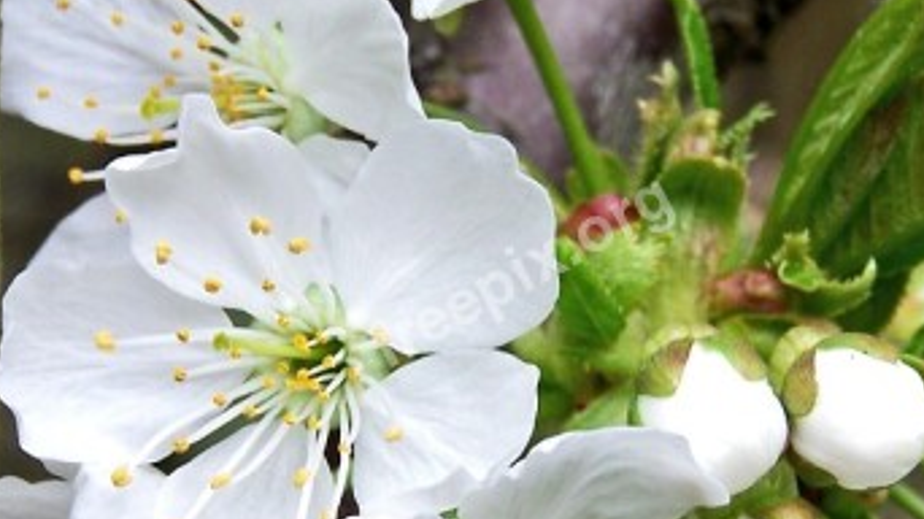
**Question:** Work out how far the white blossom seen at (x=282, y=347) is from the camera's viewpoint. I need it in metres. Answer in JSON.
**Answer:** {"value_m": 0.184}

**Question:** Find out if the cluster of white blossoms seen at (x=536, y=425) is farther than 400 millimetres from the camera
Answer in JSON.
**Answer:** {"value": false}

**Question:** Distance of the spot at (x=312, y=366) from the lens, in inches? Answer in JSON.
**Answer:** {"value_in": 7.3}

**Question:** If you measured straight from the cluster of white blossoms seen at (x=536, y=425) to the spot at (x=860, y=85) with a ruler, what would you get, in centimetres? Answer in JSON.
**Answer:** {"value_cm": 2.9}

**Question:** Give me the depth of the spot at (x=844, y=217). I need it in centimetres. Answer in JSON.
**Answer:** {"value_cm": 18.8}

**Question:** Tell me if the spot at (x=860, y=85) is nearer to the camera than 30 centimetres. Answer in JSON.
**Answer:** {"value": true}

